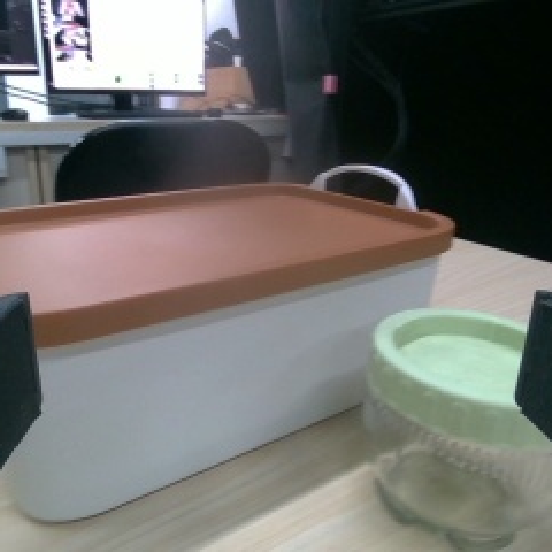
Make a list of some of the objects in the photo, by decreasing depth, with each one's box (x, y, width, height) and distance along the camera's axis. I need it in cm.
1. cardboard box: [179, 67, 79, 43], 229.4 cm
2. computer monitor: [39, 0, 168, 110], 172.4 cm
3. black chair: [55, 120, 216, 82], 91.5 cm

